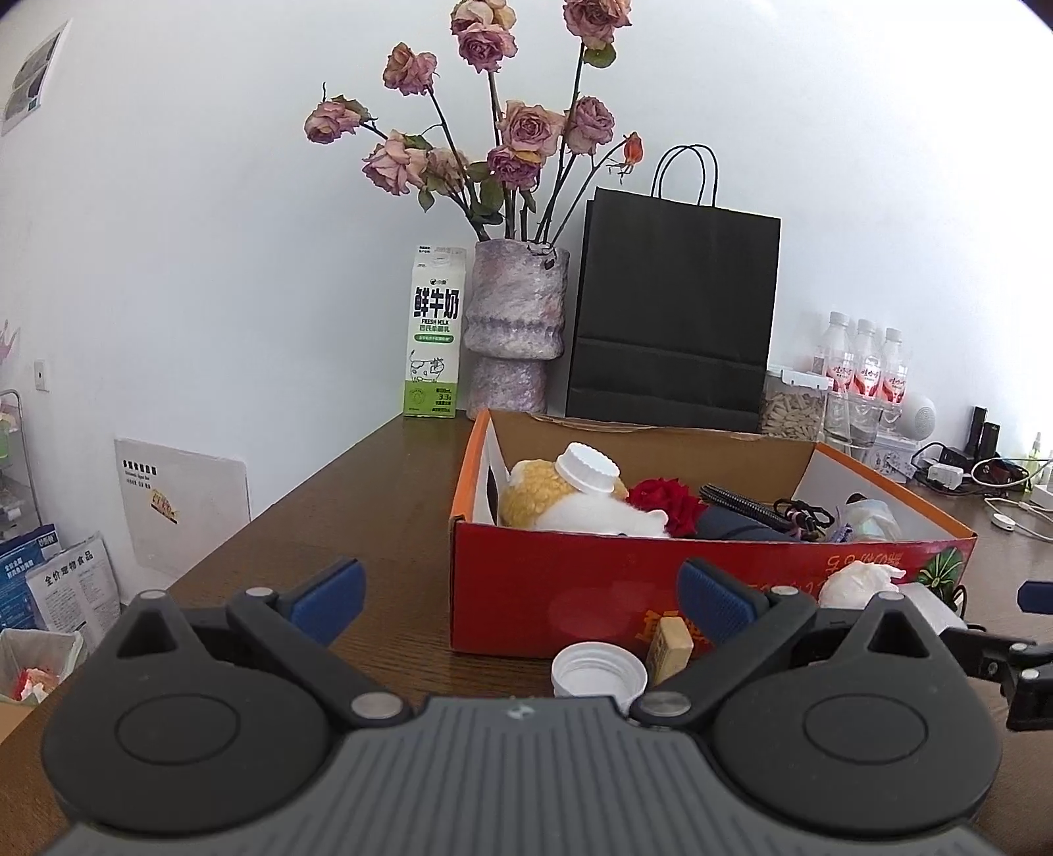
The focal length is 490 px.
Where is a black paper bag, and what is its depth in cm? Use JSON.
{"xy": [670, 316], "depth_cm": 59.0}
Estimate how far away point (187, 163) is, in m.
0.684
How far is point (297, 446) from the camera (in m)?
0.805
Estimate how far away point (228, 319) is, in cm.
75.8
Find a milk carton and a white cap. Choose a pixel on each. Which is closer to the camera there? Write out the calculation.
Milk carton: pixel (430, 333), depth ≈ 63.5 cm
White cap: pixel (599, 669), depth ≈ 19.7 cm
Comparison: 19.7 < 63.5
Closer: white cap
